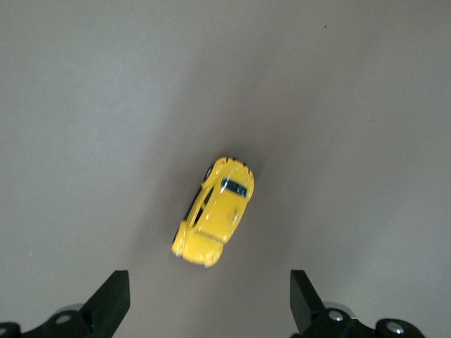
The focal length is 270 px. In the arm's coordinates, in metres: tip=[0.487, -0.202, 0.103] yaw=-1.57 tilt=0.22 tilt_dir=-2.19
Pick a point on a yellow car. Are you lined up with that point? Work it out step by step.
Yellow car: at (212, 218)
Where the gripper would land: (199, 225)
Offset right in the image ~ 0.011 m
Offset up in the image ~ 0.005 m
Image right, in the arm's axes = (cos(yaw), sin(yaw)) = (cos(-1.57), sin(-1.57)) = (0.001, -1.000)
Image up, in the arm's axes = (-sin(yaw), cos(yaw)) = (1.000, 0.001)
Move = offset right * image right + offset up * image up = 0.011 * (0.001, -1.000) + 0.005 * (1.000, 0.001) = (0.005, -0.011) m
Target = tip + move = (0.487, -0.202) + (0.005, -0.011) = (0.492, -0.213) m
Length of the move = sqrt(0.005**2 + (-0.011)**2) = 0.012 m
Lined up (within 0.02 m)? 0.012 < 0.02, so yes
